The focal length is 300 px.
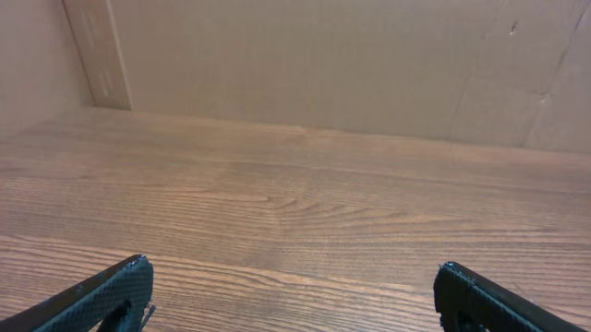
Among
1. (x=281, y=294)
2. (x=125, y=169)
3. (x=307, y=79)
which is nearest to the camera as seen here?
(x=281, y=294)

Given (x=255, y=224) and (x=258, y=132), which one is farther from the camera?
(x=258, y=132)

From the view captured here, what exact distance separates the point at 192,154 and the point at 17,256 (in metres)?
0.25

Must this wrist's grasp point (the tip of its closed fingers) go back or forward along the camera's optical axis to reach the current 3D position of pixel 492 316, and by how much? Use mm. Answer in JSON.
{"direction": "back", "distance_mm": 26}

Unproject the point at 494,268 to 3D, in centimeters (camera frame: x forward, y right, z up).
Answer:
(31.7, 21.2, -10.9)

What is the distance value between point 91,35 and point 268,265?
587mm

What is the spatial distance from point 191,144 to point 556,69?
2.153 feet

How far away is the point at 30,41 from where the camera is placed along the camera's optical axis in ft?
1.73

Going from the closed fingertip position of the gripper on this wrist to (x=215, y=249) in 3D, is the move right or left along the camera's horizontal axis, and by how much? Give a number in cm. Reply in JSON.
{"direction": "left", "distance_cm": 8.5}

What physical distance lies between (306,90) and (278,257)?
36.8 cm

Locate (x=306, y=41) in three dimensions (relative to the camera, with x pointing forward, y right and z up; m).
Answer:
(0.544, 0.019, 0.228)

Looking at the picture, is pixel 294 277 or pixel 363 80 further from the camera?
pixel 363 80

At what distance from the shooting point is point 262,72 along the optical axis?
1.901 feet

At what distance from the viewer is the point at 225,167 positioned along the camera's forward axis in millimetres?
466

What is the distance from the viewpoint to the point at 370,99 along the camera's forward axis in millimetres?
582

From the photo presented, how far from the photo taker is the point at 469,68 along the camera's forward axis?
0.54 meters

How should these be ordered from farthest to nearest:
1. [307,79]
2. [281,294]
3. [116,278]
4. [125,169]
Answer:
1. [307,79]
2. [125,169]
3. [281,294]
4. [116,278]

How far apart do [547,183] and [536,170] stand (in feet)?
0.16

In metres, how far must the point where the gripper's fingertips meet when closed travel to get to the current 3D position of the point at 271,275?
0.21

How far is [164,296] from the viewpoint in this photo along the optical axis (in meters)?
0.27

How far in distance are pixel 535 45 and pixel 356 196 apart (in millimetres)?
421

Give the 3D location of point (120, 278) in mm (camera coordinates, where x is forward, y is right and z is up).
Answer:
(78, -46, -29)

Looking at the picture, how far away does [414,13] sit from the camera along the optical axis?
1.654 ft

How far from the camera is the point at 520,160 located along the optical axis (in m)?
0.54

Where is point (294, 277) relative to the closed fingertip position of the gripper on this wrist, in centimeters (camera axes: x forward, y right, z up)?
(20.0, -0.1, -7.5)

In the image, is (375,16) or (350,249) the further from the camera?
(375,16)

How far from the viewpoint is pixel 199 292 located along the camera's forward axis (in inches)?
10.79
